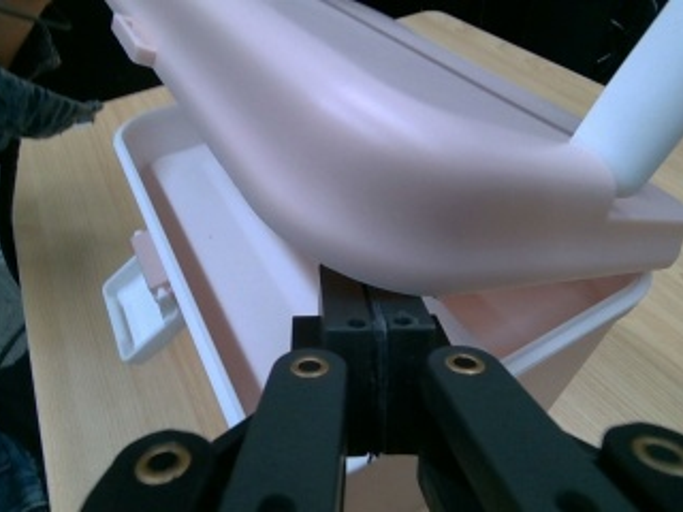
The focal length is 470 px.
How far does the camera sit from the raised pink lid at pixel (380,139)? In millimeters, please. Number only. -> 73
Distance, pixel (182,293) to pixel (677,400)? In millimeters, please. Number only. -> 279
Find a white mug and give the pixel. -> Not in this picture
Estimate depth: pixel (137,421). In millimeters, please. Number only. -> 270
